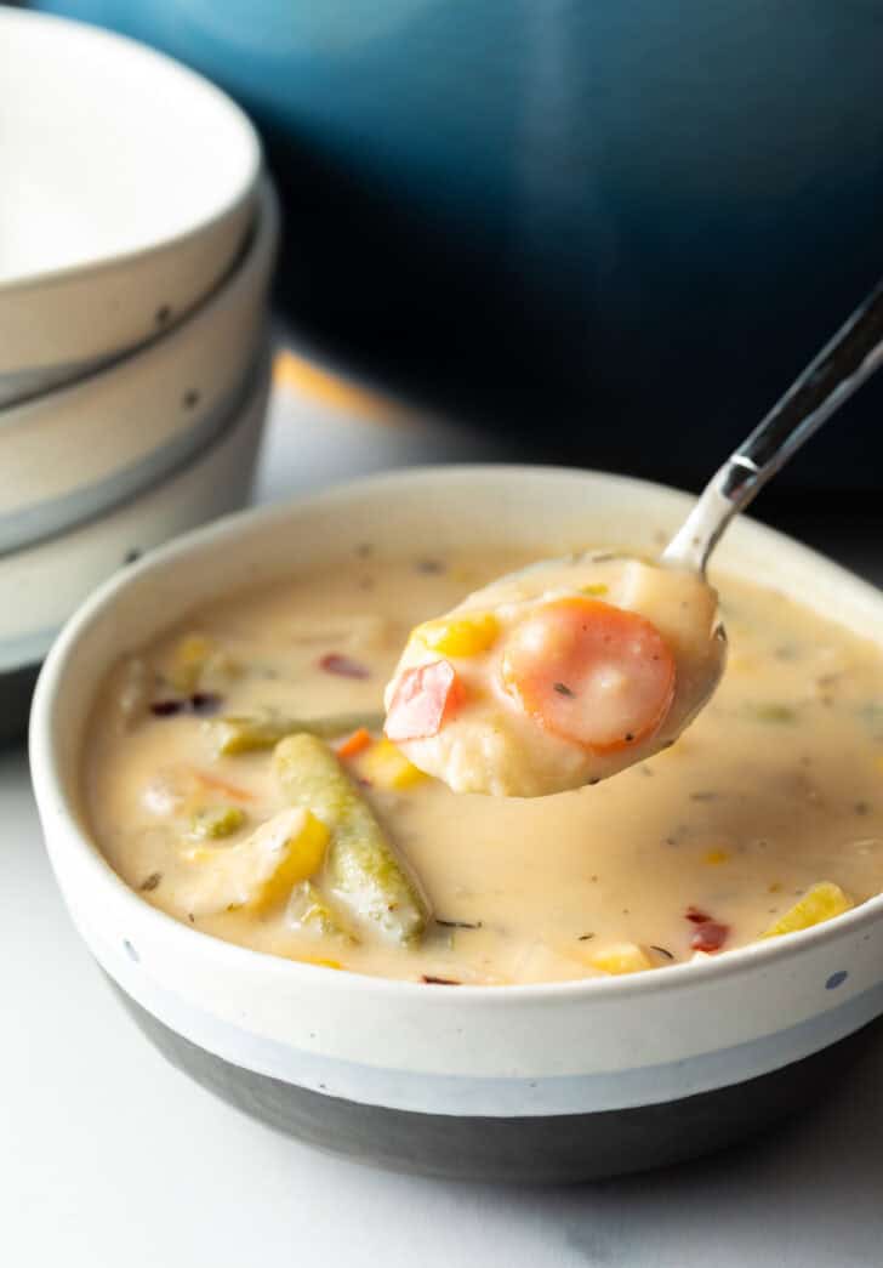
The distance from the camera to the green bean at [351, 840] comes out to 45.4 cm.
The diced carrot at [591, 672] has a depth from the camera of 45.1 cm.
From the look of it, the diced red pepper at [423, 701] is 45.4 cm from the camera.
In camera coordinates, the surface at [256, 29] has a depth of 57.1 cm.
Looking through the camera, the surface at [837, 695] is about 50.0 cm away.
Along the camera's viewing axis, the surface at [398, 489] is 54.5 cm out.
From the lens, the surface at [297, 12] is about 55.8 cm away.
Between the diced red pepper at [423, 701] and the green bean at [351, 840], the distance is 2.4 cm.
